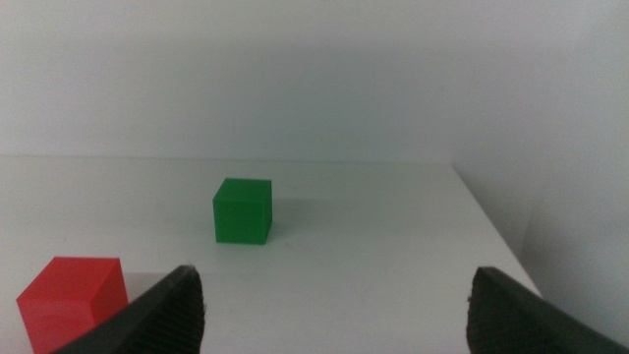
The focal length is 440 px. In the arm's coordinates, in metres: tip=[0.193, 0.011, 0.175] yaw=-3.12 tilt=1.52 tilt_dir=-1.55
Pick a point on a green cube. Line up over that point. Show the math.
Green cube: pixel (242, 210)
Spot straight below the gripper: below the picture
Error right in the picture ~ -0.073 m
Error up in the picture ~ 0.308 m
Picture right, in the arm's axes = (cos(yaw), sin(yaw)) = (cos(-3.12), sin(-3.12)) = (-1.000, -0.022)
Picture up, in the arm's axes = (-sin(yaw), cos(yaw)) = (0.022, -1.000)
Move = error right * picture right + error up * picture up = -0.073 * (-1.000, -0.022) + 0.308 * (0.022, -1.000) = (0.080, -0.306) m
Goal = tip + move = (0.193, 0.011) + (0.080, -0.306) = (0.273, -0.295) m
Distance to move = sqrt(0.080**2 + (-0.306)**2) = 0.316 m
Lined up before the move (within 0.02 m)? 0.316 >= 0.02, so no
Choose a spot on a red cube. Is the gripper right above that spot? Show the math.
Red cube: pixel (72, 301)
Spot straight below the gripper: below the picture
Error right in the picture ~ -0.170 m
Error up in the picture ~ 0.157 m
Picture right, in the arm's axes = (cos(yaw), sin(yaw)) = (cos(-3.12), sin(-3.12)) = (-1.000, -0.022)
Picture up, in the arm's axes = (-sin(yaw), cos(yaw)) = (0.022, -1.000)
Move = error right * picture right + error up * picture up = -0.170 * (-1.000, -0.022) + 0.157 * (0.022, -1.000) = (0.173, -0.153) m
Goal = tip + move = (0.193, 0.011) + (0.173, -0.153) = (0.366, -0.142) m
Distance to move = sqrt(0.173**2 + (-0.153)**2) = 0.231 m
Lined up (within 0.02 m)? 0.231 >= 0.02, so no
